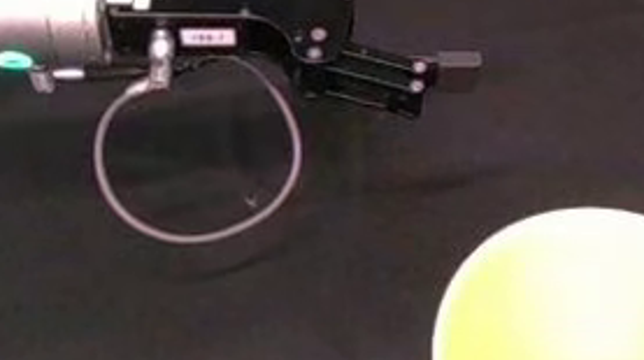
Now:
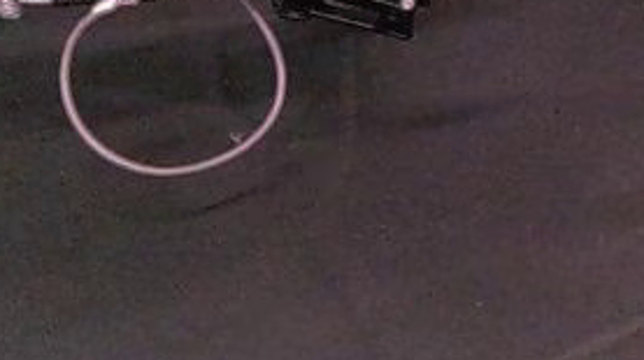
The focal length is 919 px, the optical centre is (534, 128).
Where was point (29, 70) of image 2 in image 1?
[57, 136]
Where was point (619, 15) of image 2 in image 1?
[612, 80]
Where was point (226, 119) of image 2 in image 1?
[242, 184]
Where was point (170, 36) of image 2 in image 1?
[190, 102]
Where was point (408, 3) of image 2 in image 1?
[417, 86]
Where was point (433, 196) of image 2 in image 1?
[437, 258]
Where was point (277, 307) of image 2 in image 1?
out of view
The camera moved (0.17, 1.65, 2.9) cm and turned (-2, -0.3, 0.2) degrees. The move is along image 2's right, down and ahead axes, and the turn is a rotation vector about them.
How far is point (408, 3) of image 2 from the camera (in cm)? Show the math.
In image 1: (417, 86)
Lens distortion: small
Without the rotation = (417, 86) rotated by (2, 0.3, -0.2) degrees = (421, 54)
Parallax in y = 54 - 3 = 51 px
Pixels from centre = 54 - 128 = -74 px
Depth = (focal length * move down - pixels from centre * move ahead) / parallax = (919 * 1.65 - (-74) * 2.9) / 51 = (1516.35 - (-214.6)) / 51 = 1730.95 / 51 = 33.9 cm
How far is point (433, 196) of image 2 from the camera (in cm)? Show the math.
In image 1: (437, 258)
Lens distortion: small
Without the rotation = (437, 258) rotated by (2, 0.3, -0.2) degrees = (443, 226)
Parallax in y = 226 - 196 = 30 px
Pixels from centre = 226 - 128 = 98 px
Depth = (focal length * move down - pixels from centre * move ahead) / parallax = (919 * 1.65 - 98 * 2.9) / 30 = (1516.35 - 284.2) / 30 = 1232.15 / 30 = 41.1 cm
